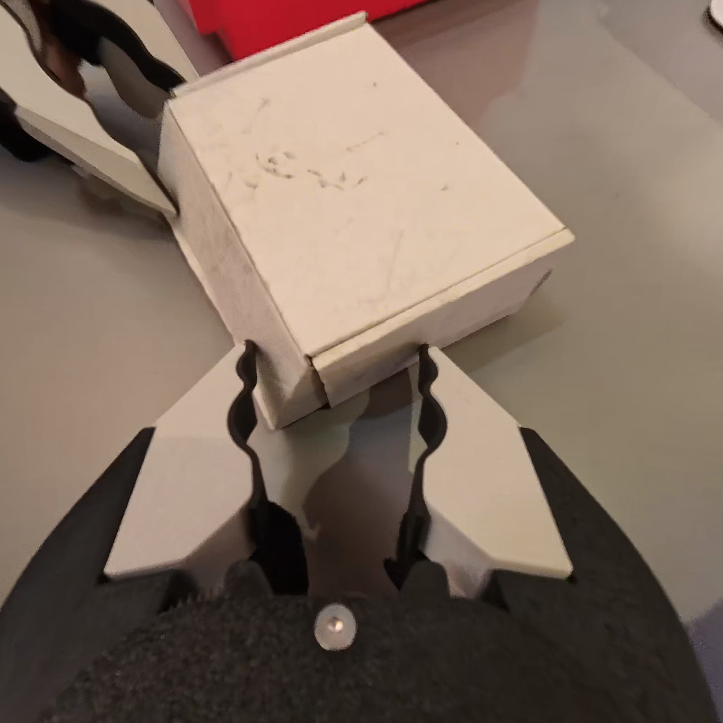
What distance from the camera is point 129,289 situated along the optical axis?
0.187 meters

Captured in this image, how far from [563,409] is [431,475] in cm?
11.7

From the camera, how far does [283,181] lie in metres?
0.141

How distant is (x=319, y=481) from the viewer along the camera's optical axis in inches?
5.94

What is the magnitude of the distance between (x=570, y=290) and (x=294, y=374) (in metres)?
0.151

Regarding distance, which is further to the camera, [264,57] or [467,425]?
[264,57]

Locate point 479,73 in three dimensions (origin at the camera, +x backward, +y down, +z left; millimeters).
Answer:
(-255, -190, -78)

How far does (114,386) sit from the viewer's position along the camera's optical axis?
165 millimetres

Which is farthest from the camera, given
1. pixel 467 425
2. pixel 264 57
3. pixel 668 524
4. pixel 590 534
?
pixel 264 57

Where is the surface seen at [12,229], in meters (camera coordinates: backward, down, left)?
(-0.201, -0.076, 0.204)

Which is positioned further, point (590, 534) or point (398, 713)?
point (590, 534)

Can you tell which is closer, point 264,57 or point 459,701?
point 459,701

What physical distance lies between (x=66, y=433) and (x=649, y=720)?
0.678 ft

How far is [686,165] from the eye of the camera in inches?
8.82

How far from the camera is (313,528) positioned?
0.144 metres

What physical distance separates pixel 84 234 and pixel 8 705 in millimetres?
228

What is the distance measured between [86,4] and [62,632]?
0.239m

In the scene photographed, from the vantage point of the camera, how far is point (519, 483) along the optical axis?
0.076 meters

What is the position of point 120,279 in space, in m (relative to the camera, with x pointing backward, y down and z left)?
(-0.189, -0.044, 0.132)

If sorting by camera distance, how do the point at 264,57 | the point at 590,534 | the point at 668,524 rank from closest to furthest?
the point at 590,534
the point at 668,524
the point at 264,57

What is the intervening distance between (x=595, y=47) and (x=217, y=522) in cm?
36.5

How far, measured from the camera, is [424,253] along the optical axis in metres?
0.129

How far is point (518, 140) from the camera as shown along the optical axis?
0.760 ft
